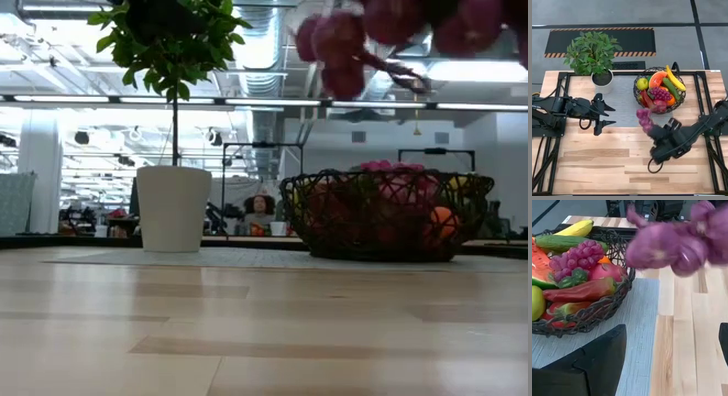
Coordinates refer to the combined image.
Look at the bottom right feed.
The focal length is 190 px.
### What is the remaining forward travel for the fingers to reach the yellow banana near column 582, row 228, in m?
0.393 m

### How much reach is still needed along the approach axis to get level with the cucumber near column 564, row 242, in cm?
32.1 cm

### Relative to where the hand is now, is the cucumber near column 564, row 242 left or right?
left

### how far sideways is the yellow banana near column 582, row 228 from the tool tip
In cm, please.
left by 19.3 cm

